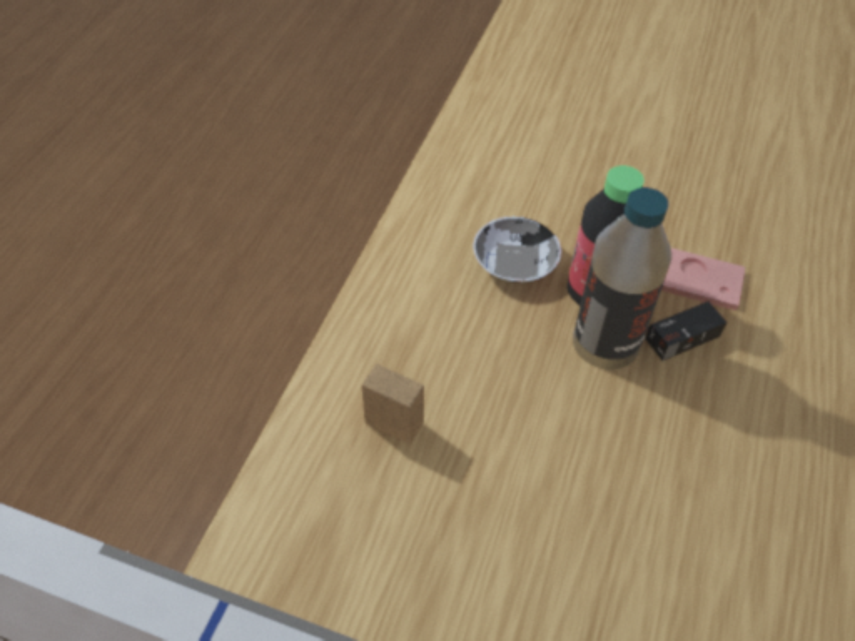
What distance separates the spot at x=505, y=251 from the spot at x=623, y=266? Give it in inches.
approx. 7.5 inches
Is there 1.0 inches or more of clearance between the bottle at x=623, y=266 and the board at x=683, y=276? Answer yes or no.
yes
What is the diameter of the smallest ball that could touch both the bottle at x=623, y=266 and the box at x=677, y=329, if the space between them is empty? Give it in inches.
approx. 0.2 inches
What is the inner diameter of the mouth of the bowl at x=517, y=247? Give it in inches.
approx. 3.1 inches
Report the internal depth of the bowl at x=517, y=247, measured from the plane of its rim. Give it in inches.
approx. 0.7 inches
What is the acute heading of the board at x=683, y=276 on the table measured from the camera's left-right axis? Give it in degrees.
approx. 20°
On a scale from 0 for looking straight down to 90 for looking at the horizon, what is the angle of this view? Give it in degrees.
approx. 38°
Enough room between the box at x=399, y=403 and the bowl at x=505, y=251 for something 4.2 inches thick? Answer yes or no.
yes
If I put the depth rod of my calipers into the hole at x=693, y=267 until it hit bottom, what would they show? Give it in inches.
approx. 0.2 inches
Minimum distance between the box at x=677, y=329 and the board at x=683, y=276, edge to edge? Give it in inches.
approx. 0.7 inches
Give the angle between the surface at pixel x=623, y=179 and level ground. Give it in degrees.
approx. 1°
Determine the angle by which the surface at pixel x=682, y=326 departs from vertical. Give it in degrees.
approx. 90°
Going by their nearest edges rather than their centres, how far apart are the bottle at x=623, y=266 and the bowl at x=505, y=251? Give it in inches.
approx. 1.9 inches
